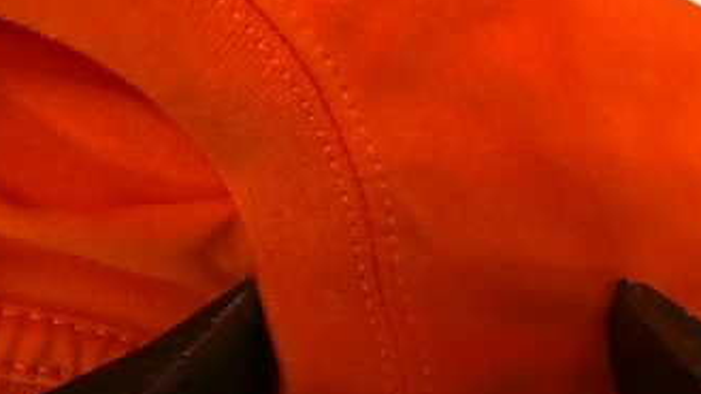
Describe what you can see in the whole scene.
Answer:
Bright orange-red fabric fills nearly the whole view, with a curved ribbed band and a stitched seam running down the middle. Folds and another stitched edge show on the left. Dark gripper fingers come in at the lower left and lower right.
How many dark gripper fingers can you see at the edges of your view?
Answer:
Two
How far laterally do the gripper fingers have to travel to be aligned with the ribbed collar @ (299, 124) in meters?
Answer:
0.019 left
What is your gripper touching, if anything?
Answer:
Orange fabric
